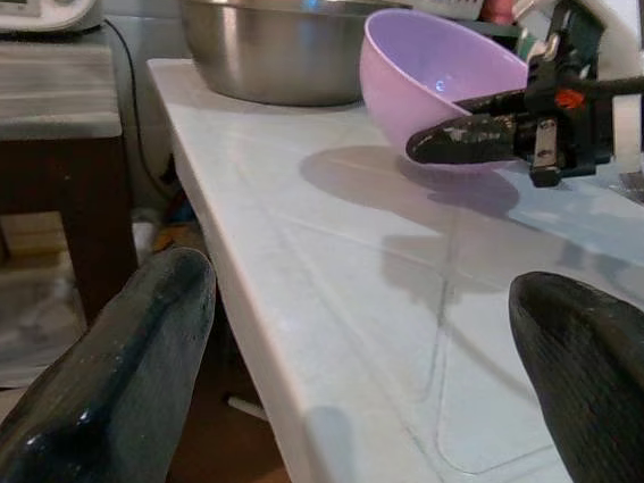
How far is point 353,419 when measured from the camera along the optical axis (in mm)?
143

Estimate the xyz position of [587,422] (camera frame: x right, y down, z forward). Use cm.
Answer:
(4.2, 2.9, 7.1)

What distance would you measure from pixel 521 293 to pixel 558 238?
20.3 centimetres

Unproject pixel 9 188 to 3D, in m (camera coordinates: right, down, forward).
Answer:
(-0.276, -0.047, 0.408)

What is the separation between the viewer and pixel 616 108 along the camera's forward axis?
191 mm

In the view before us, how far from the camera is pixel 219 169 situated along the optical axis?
0.32 metres

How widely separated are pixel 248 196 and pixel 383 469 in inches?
7.54

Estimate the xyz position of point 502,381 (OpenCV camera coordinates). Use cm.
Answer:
(6.6, 5.1, 16.5)

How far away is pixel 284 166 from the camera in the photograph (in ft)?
1.10

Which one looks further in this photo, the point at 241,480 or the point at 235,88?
the point at 241,480

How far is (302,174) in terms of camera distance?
12.77 inches

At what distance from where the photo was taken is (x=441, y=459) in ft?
0.44

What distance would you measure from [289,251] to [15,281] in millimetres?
898

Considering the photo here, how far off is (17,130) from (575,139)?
1.320 ft

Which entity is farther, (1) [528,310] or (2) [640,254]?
(2) [640,254]

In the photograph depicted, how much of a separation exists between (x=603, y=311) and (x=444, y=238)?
18.4 centimetres

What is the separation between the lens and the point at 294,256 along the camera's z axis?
0.740ft

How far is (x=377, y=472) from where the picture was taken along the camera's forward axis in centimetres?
12.9

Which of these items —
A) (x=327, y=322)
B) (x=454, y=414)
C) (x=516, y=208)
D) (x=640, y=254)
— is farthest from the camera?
(x=516, y=208)

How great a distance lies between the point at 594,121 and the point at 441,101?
0.08 m

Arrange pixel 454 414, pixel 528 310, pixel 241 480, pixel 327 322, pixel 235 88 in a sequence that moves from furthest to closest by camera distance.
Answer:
pixel 241 480 → pixel 235 88 → pixel 327 322 → pixel 454 414 → pixel 528 310

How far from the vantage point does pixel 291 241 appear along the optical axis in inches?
9.36

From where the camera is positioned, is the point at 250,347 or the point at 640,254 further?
the point at 640,254
